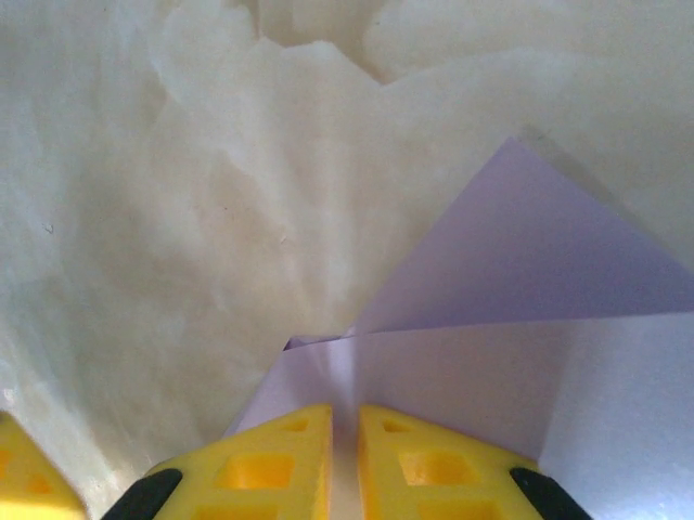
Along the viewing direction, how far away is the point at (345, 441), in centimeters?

9.4 cm

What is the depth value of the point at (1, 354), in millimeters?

184 mm

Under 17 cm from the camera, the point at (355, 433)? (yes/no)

yes

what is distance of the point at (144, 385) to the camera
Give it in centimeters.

13.3 cm

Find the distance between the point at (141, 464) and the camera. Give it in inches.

5.5 in

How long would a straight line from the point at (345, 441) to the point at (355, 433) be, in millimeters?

4 mm

